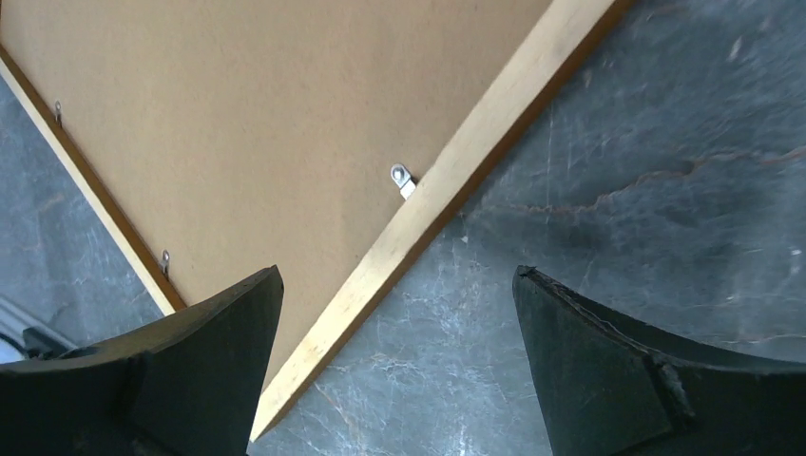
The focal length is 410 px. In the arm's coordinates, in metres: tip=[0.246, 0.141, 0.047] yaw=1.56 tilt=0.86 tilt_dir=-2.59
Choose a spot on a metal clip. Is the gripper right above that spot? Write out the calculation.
Metal clip: at (401, 176)
Where the gripper would land: (443, 253)
Offset right in the image ≈ -0.020 m
Offset up in the image ≈ 0.034 m
Image right, in the arm's axes = (cos(yaw), sin(yaw)) = (cos(1.56), sin(1.56)) = (0.011, 1.000)
Image up, in the arm's axes = (-sin(yaw), cos(yaw)) = (-1.000, 0.011)
Move = offset right × image right + offset up × image up = -0.020 × (0.011, 1.000) + 0.034 × (-1.000, 0.011) = (-0.034, -0.020) m
New position = tip + move = (0.246, 0.141) + (-0.034, -0.020) = (0.212, 0.121) m
Distance to move = √((-0.034)² + (-0.020)²) = 0.039 m
Lined up (within 0.02 m)? 0.039 ≥ 0.02, so no
